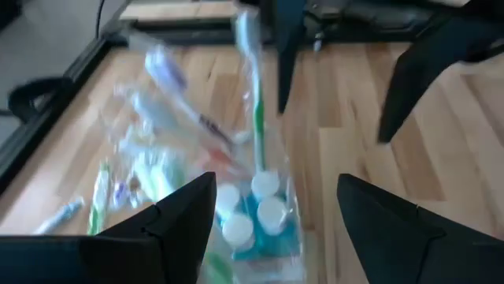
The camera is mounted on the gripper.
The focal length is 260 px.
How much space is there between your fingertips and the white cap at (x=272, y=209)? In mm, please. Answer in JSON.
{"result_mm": 85}

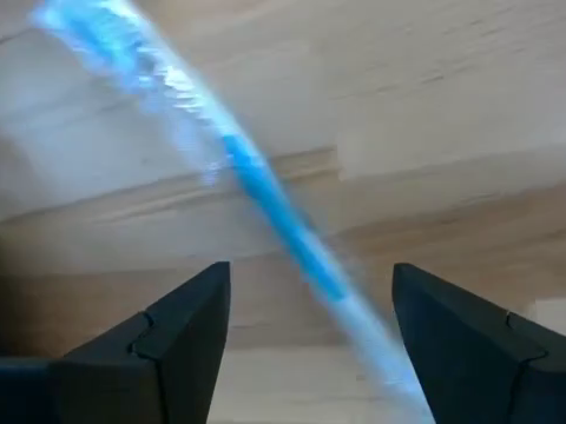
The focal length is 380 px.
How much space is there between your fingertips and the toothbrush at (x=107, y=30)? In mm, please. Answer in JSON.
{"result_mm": 104}

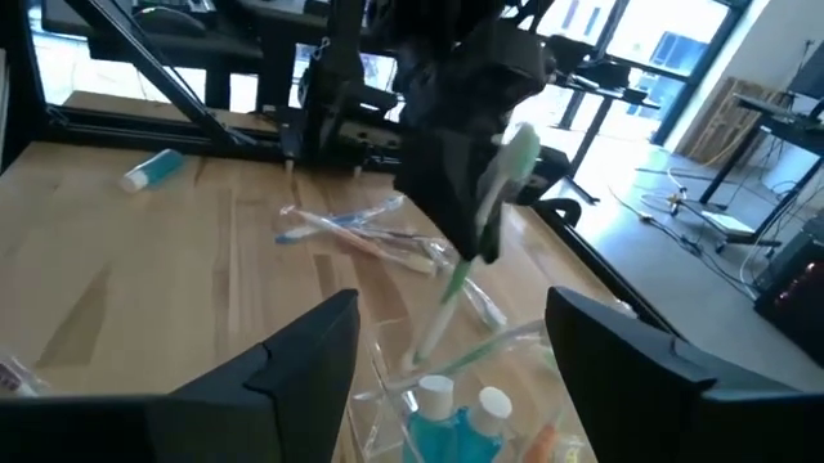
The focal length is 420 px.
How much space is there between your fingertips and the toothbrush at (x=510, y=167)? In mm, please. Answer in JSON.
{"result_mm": 168}

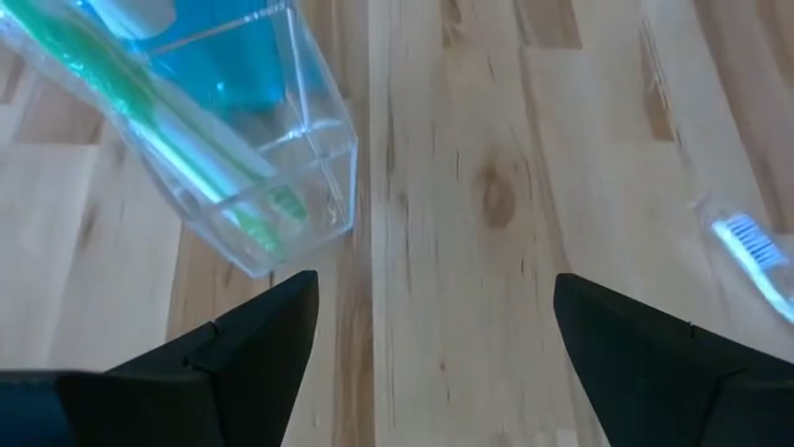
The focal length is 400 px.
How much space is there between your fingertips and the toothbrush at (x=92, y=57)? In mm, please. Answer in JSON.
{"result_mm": 109}

